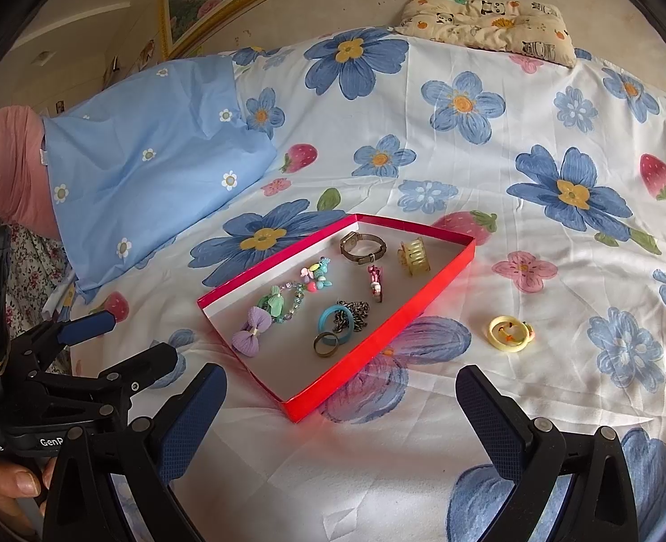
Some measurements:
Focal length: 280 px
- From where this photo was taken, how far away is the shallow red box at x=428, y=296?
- ~246 mm
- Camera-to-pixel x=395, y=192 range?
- ~498 mm
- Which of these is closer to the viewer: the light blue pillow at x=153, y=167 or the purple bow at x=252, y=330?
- the purple bow
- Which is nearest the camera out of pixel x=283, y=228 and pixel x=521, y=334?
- pixel x=521, y=334
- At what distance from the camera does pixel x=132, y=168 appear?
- ~586 mm
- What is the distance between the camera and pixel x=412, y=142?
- ~542 mm
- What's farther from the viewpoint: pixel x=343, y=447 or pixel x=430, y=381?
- pixel x=430, y=381
